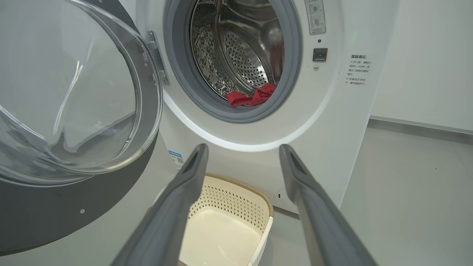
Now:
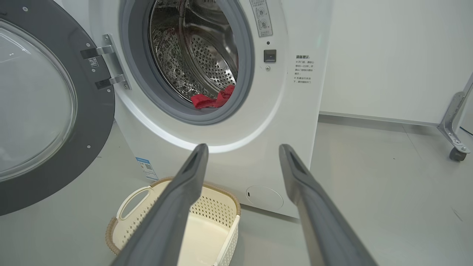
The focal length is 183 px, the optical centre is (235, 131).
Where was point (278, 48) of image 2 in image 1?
[330, 47]
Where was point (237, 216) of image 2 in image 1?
[270, 218]
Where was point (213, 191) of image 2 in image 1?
[246, 191]
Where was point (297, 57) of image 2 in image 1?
[352, 56]
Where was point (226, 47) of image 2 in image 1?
[261, 44]
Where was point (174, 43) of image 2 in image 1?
[209, 40]
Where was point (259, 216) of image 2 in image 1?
[288, 219]
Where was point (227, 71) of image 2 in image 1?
[259, 69]
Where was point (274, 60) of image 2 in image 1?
[324, 59]
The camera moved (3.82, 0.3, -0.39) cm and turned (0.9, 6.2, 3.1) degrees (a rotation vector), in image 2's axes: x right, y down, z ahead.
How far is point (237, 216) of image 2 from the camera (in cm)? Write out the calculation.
Same point in image 1: (270, 218)
Lens distortion: small
Without the rotation = (270, 218) rotated by (-0.9, -6.2, -3.1) degrees = (255, 219)
Parallax in x = 255 - 237 = 18 px
Pixels from centre = 255 - 235 = 20 px
Depth = (focal length * move right - pixels from centre * move ahead) / parallax = (183 * 3.82 - 20 * (-0.39)) / 18 = (699.06 - (-7.8)) / 18 = 706.86 / 18 = 39.3 cm
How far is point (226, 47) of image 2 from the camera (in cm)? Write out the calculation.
Same point in image 1: (261, 44)
Lens distortion: small
Without the rotation = (261, 44) rotated by (-0.9, -6.2, -3.1) degrees = (236, 47)
Parallax in x = 236 - 226 = 10 px
Pixels from centre = 236 - 235 = 1 px
Depth = (focal length * move right - pixels from centre * move ahead) / parallax = (183 * 3.82 - 1 * (-0.39)) / 10 = (699.06 - (-0.39)) / 10 = 699.45 / 10 = 69.9 cm
